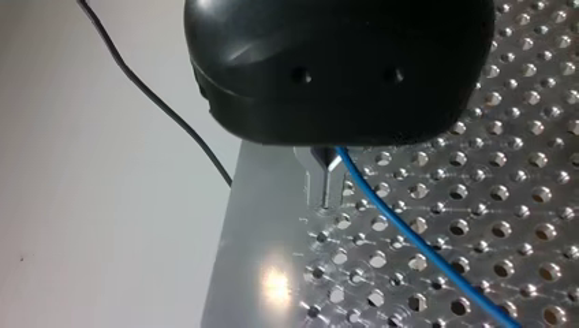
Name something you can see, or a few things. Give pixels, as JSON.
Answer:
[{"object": "blue cable", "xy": [411, 237]}]

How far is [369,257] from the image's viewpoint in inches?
8.71

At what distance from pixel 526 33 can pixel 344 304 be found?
0.198 metres

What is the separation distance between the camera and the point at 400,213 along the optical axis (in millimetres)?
227

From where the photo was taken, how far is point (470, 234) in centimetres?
21.4

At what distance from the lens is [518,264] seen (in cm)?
20.3

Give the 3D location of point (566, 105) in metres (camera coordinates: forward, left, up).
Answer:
(0.231, -0.151, 0.039)

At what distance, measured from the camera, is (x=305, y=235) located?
23.5 centimetres

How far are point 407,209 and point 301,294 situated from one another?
7.4cm

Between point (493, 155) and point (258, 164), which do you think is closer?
point (493, 155)

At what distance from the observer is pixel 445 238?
21.6 centimetres

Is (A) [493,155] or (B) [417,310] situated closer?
(B) [417,310]

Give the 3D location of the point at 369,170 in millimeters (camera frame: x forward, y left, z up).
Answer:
(243, -44, 4)

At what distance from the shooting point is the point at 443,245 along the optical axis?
215 millimetres

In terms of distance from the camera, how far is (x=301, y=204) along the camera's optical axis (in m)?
0.244

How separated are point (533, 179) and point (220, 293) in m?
0.179

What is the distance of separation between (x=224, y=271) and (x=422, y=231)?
0.112 meters
